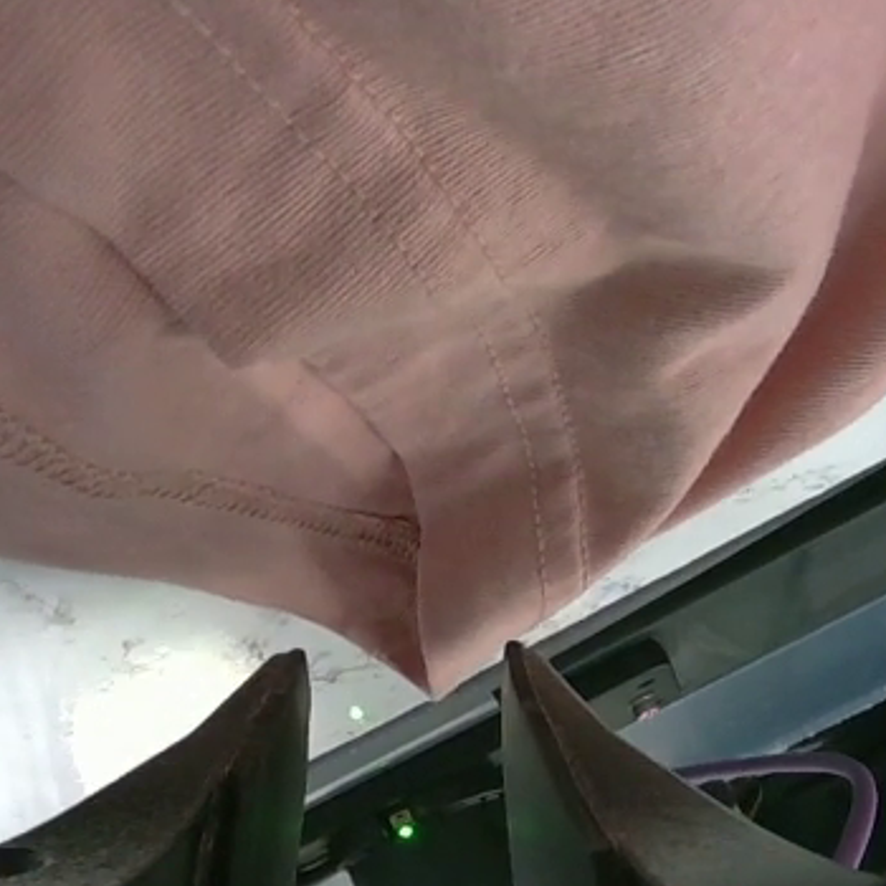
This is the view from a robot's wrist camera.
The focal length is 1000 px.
Sideways, where's the cloth near <343, 279> compared to the fingertips (inches)?
left 0.2 inches
